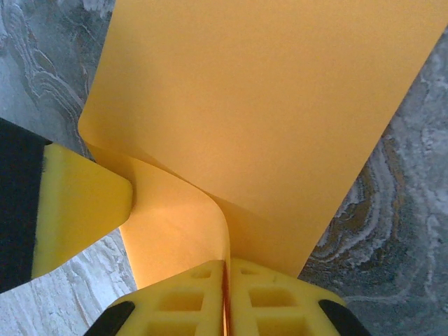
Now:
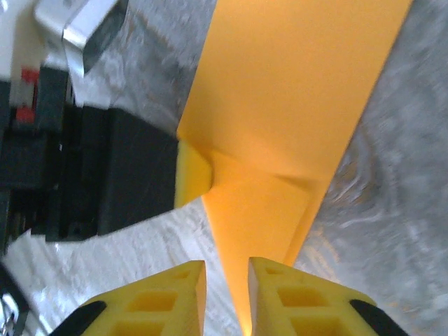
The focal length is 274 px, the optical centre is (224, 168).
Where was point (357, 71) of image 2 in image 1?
[390, 35]
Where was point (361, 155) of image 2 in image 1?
[381, 190]
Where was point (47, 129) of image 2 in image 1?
out of view
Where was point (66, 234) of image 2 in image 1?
moved
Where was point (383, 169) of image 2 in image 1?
[420, 219]
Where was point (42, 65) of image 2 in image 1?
moved
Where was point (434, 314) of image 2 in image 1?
out of view
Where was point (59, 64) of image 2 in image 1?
out of view
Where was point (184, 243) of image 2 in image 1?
[95, 288]
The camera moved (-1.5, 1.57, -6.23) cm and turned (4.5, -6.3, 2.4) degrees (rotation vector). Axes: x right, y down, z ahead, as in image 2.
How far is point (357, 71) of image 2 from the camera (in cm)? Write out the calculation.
In image 1: (390, 35)
Lens distortion: small
With the camera's turn undone = (390, 35) rotated by (-4.5, 6.3, -2.4) degrees = (421, 44)
Shift in x = 421 - 357 = 64 px
Pixels from centre = 421 - 224 = 197 px
Depth = (focal length · move right - pixels from centre · move ahead) / shift = (274 · (-1.5) - 197 · (-6.23)) / 64 = (-411 - (-1227.31)) / 64 = 816.31 / 64 = 12.8 cm
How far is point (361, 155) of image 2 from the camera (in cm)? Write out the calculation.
In image 1: (381, 190)
Lens distortion: small
With the camera's turn undone = (381, 190) rotated by (-4.5, 6.3, -2.4) degrees = (427, 206)
Shift in x = 427 - 361 = 66 px
Pixels from centre = 427 - 224 = 203 px
Depth = (focal length · move right - pixels from centre · move ahead) / shift = (274 · (-1.5) - 203 · (-6.23)) / 66 = (-411 - (-1264.69)) / 66 = 853.69 / 66 = 12.9 cm
